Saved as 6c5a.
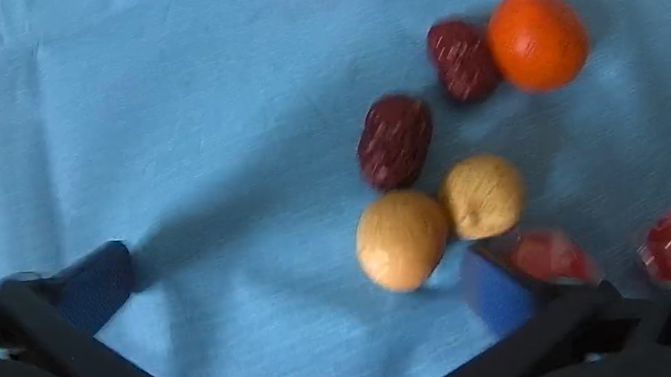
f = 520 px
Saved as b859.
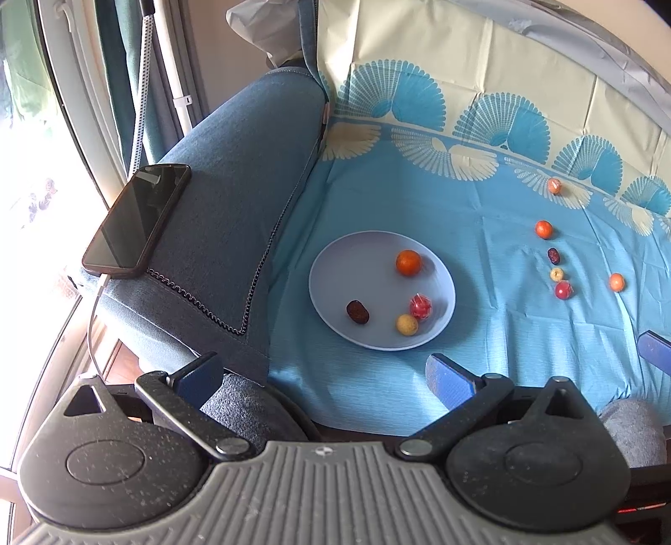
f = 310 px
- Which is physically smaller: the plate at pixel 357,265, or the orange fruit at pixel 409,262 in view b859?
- The orange fruit
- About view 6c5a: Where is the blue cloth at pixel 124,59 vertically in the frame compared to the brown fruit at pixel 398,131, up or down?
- Up
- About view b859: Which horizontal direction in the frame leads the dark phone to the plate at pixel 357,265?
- Right
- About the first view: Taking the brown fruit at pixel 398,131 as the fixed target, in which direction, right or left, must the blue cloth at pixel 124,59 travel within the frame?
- Right
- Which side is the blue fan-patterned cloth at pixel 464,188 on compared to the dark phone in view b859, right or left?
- Right
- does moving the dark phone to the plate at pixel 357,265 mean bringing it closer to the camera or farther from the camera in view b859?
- Farther
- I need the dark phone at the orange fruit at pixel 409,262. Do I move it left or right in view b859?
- Right
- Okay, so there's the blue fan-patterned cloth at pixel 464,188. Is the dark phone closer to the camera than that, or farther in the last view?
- Closer
